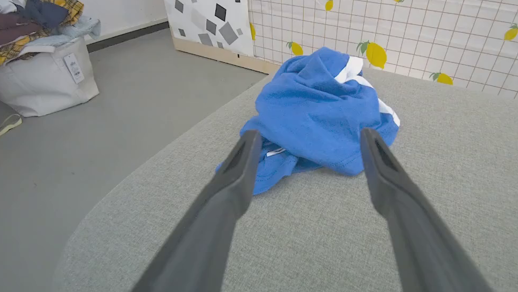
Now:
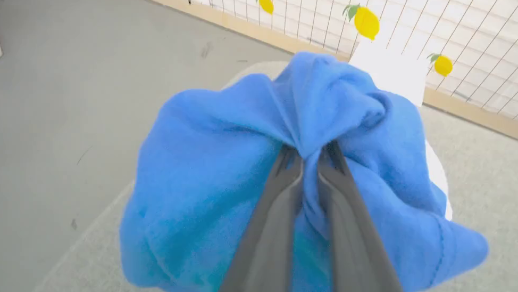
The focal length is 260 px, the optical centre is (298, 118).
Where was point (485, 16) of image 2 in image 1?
[468, 37]
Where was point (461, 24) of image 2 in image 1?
[451, 46]
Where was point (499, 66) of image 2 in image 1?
[492, 76]
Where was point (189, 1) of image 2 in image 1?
[238, 55]
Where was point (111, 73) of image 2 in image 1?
[179, 104]
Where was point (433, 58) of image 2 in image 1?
[434, 77]
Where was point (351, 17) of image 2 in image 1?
[363, 52]
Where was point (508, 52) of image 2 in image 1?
[495, 63]
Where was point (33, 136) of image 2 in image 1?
[121, 143]
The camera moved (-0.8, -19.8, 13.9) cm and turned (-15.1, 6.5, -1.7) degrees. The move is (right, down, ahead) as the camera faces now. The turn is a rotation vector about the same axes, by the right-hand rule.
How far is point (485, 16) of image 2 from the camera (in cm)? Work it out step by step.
Match in image 1: (468, 37)
Lens distortion: small
Without the rotation = (468, 37) rotated by (15.1, -6.5, 1.7) degrees = (449, -33)
Shift in y = -33 - 16 = -49 px
Pixels from centre = -33 - 118 = -151 px
Depth = (focal length * move down - pixels from centre * move ahead) / shift = (260 * (-19.8) - (-151) * 13.9) / (-49) = (-5148 - (-2098.9)) / (-49) = -3049.1 / (-49) = 62.2 cm
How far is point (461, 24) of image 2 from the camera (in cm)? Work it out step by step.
Match in image 1: (451, 46)
Lens distortion: small
Without the rotation = (451, 46) rotated by (15.1, -6.5, 1.7) degrees = (431, -24)
Shift in y = -24 - 24 = -48 px
Pixels from centre = -24 - 118 = -142 px
Depth = (focal length * move down - pixels from centre * move ahead) / shift = (260 * (-19.8) - (-142) * 13.9) / (-48) = (-5148 - (-1973.8)) / (-48) = -3174.2 / (-48) = 66.1 cm
